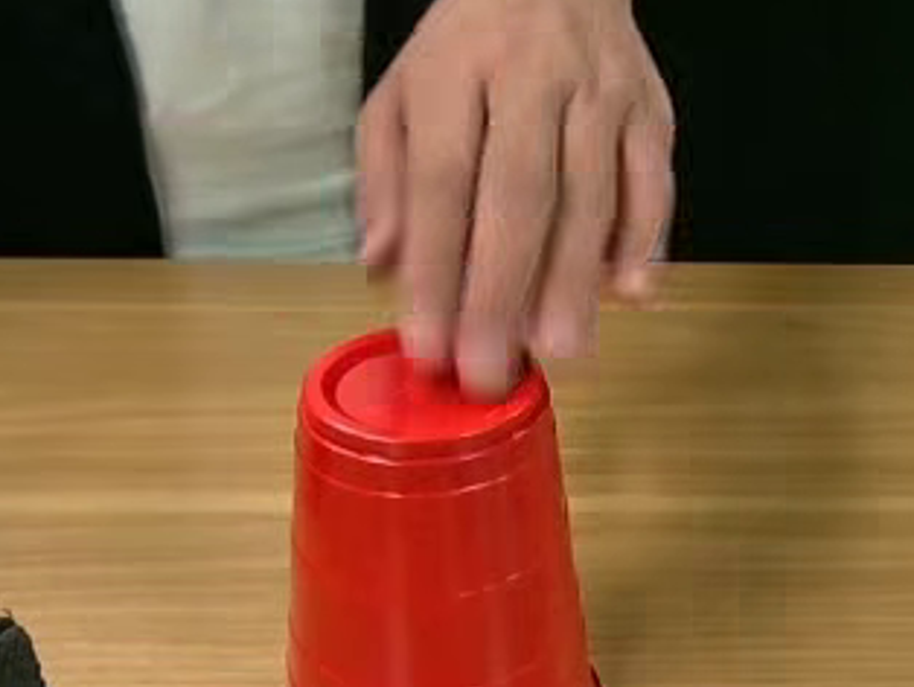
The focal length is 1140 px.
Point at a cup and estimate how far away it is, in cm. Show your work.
Pixel: (435, 598)
Endpoints: (293, 587), (584, 607)
Size in the image = sqrt((584 - 293)**2 + (607 - 587)**2) = 292 px
Physical size ~ 7.6 cm
Distance = focal length * physical size / size in the image = 1140 * 7.6 / 292 = 29.7 cm
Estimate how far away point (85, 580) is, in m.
0.389
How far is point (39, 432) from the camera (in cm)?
47.8
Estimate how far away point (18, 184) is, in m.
0.669
